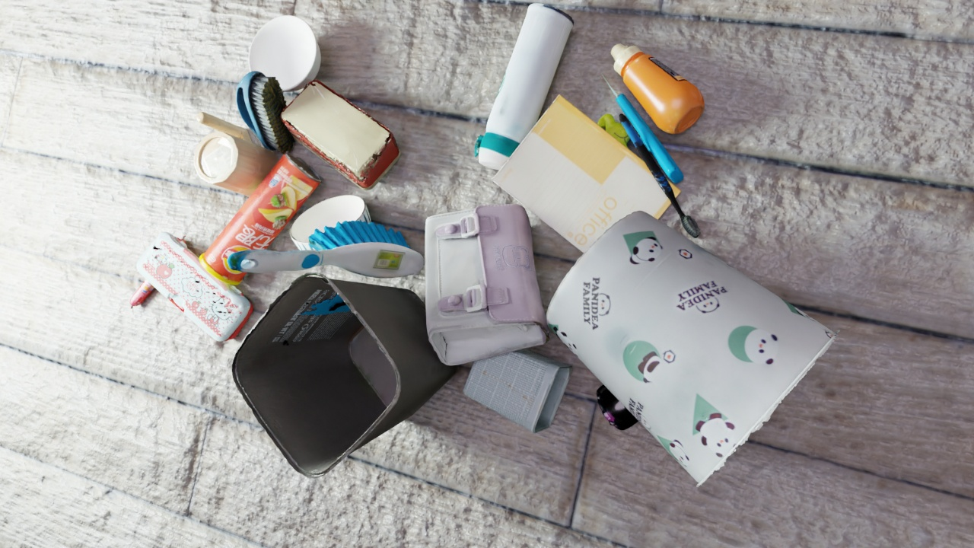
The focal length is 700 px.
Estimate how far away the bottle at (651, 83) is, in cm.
91.4
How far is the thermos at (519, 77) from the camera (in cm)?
96.1
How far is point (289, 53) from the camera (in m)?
1.045
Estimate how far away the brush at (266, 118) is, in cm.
104.7
